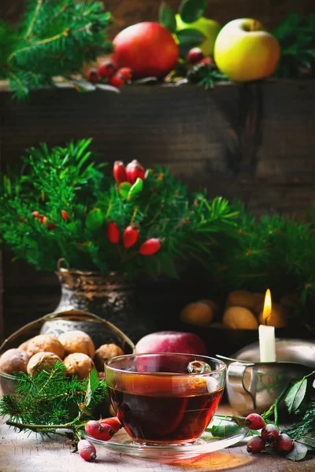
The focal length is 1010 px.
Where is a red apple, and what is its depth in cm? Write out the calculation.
Position in the image: (172, 343)
Edges: (138, 342), (205, 344)
Size in pixels = √((205 − 138)² + (344 − 342)²) = 67 px
Real size ≈ 6.8 cm
Distance from the camera = focal length × real size ÷ size in pixels = 1010 × 6.8 ÷ 67 = 102.5 cm
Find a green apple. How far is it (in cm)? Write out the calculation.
Position in the image: (246, 50)
Edges: (217, 35), (276, 67)
Size in pixels = √((276 − 217)² + (67 − 35)²) = 67 px
Real size ≈ 7.7 cm
Distance from the camera = focal length × real size ÷ size in pixels = 1010 × 7.7 ÷ 67 = 116.1 cm
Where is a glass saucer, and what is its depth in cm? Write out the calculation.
Position in the image: (169, 449)
Edges: (86, 438), (245, 436)
Size in pixels = √((245 − 86)² + (438 − 436)²) = 159 px
Real size ≈ 12.9 cm
Distance from the camera = focal length × real size ÷ size in pixels = 1010 × 12.9 ÷ 159 = 81.9 cm
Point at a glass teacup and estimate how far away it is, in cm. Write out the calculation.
Position in the image: (164, 394)
Edges: (109, 394), (221, 396)
Size in pixels = √((221 − 109)² + (396 − 394)²) = 112 px
Real size ≈ 9.3 cm
Distance from the camera = focal length × real size ÷ size in pixels = 1010 × 9.3 ÷ 112 = 83.9 cm
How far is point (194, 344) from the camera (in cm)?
103.1
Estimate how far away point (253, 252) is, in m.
1.127
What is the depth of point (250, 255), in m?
1.132
